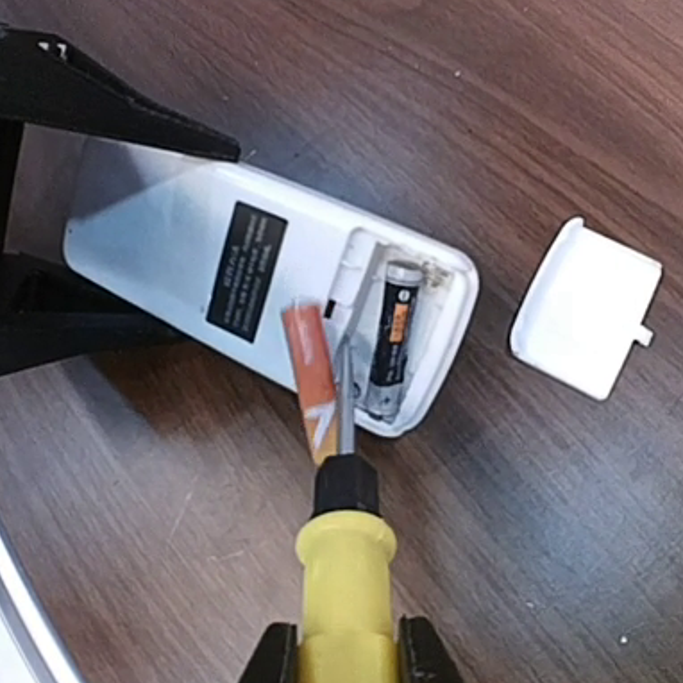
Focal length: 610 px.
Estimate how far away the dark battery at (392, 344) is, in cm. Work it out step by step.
Real span ≈ 4.2 cm
Endpoints: (381, 418), (406, 263)
Span in pixels = √((406 − 381)² + (418 − 263)²) = 157 px
Depth = focal length × real span / span in pixels = 610 × 4.2 / 157 = 16.3 cm
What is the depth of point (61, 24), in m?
0.29
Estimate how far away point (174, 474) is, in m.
0.19
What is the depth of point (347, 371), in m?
0.15
